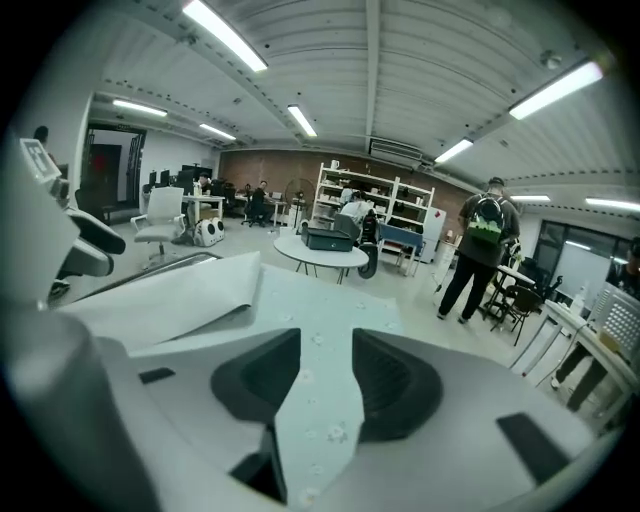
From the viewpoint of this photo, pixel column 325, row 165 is 4.12m away.
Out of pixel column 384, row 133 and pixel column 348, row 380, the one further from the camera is pixel column 384, row 133.
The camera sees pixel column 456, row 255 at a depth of 3.79m.
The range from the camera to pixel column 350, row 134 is 3.02m.
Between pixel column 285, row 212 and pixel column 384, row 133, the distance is 3.63m.
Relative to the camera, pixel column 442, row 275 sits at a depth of 3.06m.
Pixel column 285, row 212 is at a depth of 4.80m.
